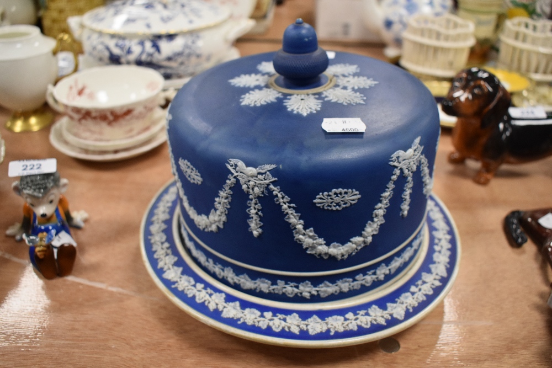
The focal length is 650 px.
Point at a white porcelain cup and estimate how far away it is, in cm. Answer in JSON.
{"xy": [108, 101], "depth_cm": 85.9}
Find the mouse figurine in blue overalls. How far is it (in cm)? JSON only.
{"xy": [47, 223], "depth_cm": 63.9}
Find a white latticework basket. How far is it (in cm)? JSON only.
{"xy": [436, 44], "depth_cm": 92.4}
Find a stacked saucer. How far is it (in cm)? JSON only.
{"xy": [108, 145], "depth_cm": 79.9}
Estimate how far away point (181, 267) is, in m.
0.612
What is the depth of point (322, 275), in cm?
56.4
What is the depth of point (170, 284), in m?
0.594
